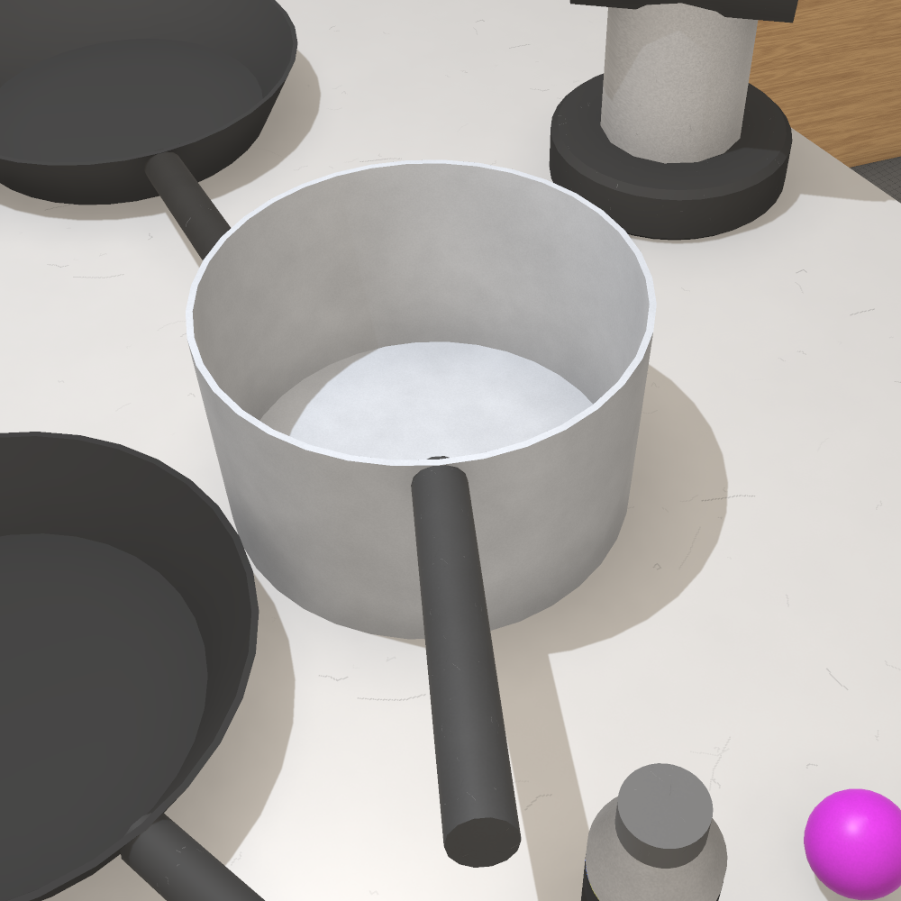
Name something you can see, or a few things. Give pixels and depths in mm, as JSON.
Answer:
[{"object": "pot", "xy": [425, 368], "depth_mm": 710}, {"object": "bottle", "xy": [656, 841], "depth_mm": 421}]

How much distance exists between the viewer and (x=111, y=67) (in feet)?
3.036

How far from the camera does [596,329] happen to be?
65.7 cm

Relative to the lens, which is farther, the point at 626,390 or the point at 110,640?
the point at 110,640

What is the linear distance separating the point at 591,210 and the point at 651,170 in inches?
6.73

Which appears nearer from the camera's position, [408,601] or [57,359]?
[408,601]

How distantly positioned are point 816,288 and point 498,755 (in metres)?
0.441

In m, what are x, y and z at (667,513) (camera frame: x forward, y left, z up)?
(0.643, -0.103, -0.030)

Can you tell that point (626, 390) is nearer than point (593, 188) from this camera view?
Yes

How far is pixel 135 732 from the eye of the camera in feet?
1.844

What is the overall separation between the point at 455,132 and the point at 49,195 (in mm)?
255

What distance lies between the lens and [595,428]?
537 mm

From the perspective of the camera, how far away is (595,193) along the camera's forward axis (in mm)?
780

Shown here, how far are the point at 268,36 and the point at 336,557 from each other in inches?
18.52

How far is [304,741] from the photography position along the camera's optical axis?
56.2 cm

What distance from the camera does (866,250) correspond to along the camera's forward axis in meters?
0.775

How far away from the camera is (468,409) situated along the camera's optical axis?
0.689 metres

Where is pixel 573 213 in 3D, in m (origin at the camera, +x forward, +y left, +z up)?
(0.631, -0.057, 0.110)
